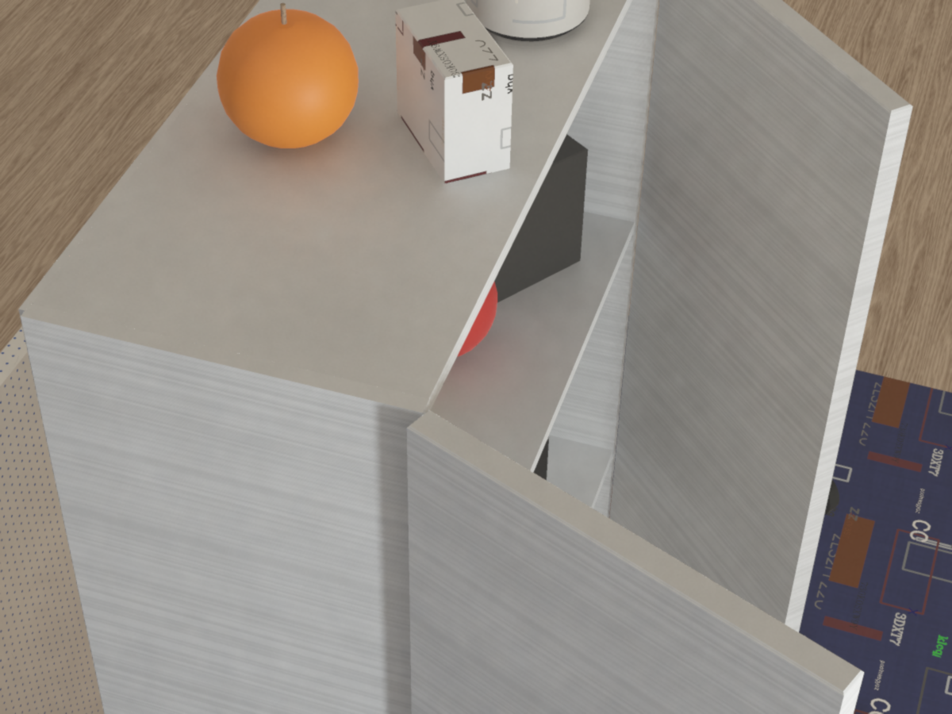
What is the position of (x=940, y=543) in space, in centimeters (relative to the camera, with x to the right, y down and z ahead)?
(40.6, 16.2, 156.9)

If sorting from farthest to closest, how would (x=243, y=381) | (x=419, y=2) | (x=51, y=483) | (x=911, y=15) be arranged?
(x=911, y=15) → (x=51, y=483) → (x=419, y=2) → (x=243, y=381)

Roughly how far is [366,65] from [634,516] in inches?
20.67

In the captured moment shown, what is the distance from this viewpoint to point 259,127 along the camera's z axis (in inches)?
33.39

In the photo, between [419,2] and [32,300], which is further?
[419,2]

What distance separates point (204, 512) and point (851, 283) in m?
0.384

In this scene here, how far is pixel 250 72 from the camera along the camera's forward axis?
836mm

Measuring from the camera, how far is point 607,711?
2.474ft

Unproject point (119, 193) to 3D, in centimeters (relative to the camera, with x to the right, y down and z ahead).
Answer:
(-16.9, -7.8, 85.0)

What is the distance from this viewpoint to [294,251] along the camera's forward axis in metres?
0.820

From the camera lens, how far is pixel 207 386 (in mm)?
776

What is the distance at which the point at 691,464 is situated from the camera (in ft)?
4.048

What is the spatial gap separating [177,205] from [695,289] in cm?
41.6

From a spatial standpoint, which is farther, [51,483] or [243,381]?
[51,483]

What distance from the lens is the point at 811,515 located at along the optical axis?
111.6 centimetres

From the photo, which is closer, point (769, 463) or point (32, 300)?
point (32, 300)

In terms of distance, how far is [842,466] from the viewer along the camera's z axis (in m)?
1.636

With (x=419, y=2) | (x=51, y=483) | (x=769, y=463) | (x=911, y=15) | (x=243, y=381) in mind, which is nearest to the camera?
(x=243, y=381)

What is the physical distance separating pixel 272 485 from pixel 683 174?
1.367 ft

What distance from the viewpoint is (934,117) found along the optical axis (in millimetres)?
3401

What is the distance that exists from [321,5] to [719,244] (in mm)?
293

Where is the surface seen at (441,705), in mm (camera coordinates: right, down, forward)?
(-16, 165, 849)

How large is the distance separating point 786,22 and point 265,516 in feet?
1.291
